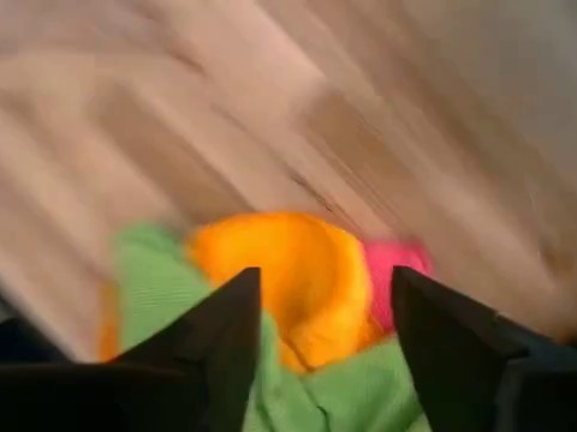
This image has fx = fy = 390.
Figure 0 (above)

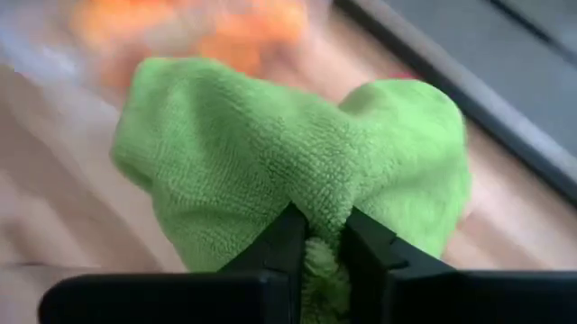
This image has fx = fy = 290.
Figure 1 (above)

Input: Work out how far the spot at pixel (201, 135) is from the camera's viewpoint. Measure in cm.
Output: 11.6 cm.
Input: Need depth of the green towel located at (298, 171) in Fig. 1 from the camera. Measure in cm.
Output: 9.1 cm.
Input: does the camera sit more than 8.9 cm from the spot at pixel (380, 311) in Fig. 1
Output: No.
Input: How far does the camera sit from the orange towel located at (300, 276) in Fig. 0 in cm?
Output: 23.0 cm.
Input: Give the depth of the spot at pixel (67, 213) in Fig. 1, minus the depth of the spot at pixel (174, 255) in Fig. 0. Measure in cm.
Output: 4.8 cm.
